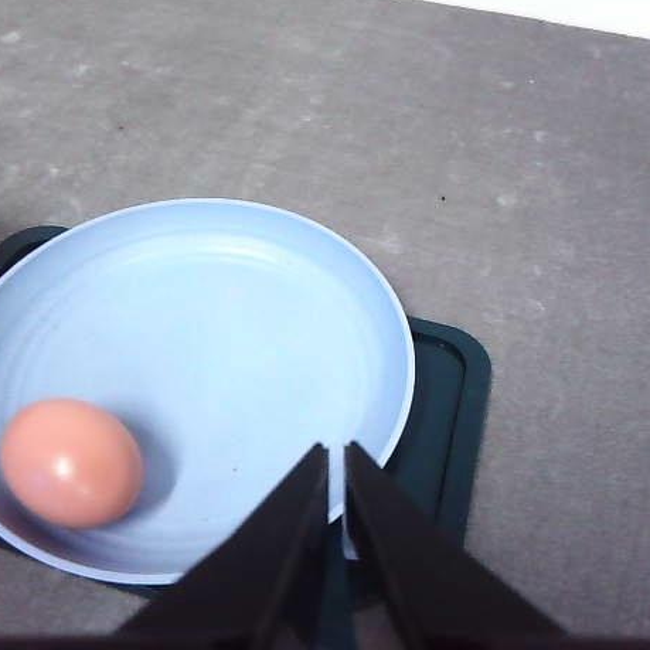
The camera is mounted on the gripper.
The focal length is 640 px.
To fit around the egg, the fingers should spread 5 centimetres.
The black tray lies at roughly 28 centimetres from the camera.
The z-distance from the camera to the light-blue plate is 32 centimetres.
From the light-blue plate near (228, 325) to the egg near (71, 462) it is 11 centimetres.
